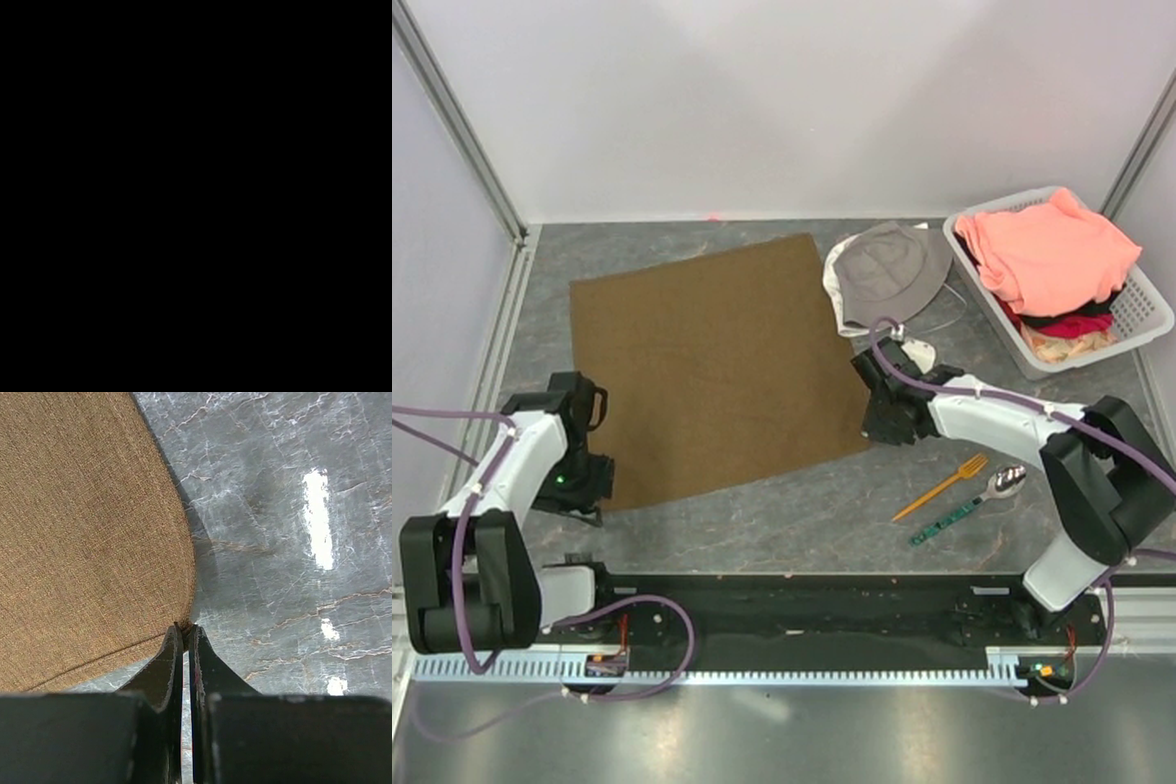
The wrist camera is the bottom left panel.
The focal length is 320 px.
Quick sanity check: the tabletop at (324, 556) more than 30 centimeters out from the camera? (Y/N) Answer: N
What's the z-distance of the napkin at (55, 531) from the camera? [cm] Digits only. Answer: 16.0
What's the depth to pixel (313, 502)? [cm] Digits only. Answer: 13.5
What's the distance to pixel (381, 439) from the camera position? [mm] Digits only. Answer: 122
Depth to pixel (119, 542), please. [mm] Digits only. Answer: 157
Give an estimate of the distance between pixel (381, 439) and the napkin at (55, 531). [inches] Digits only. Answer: 5.9
